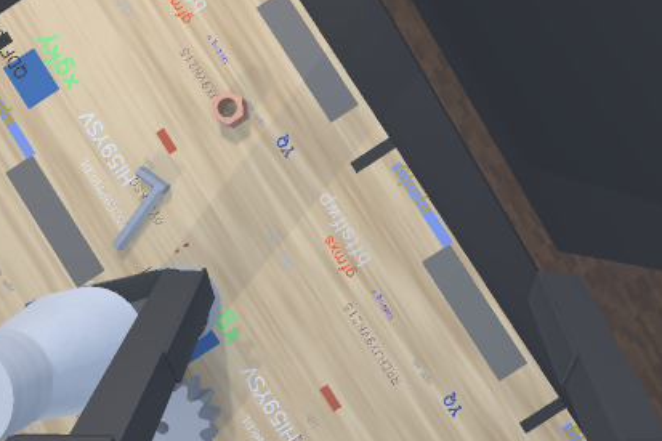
Question: The nut on the left side of the tool? Reply YES or NO.
Answer: YES

Question: So how far away from us is the bottle in this picture?
Answer: ~11.5 cm

Question: Which way must you shift to be aligned with the gear: left or right?
Answer: left

Question: Which direction, left or right, aligns the end effector with the bottle?
Answer: left

Question: Along the approach vector, what's the offset from the TCP to the gear?
Answer: ~1.7 cm

Question: Is the hex key positioned less than 10 cm from the arm's fingertips? Reply YES or NO.
Answer: NO

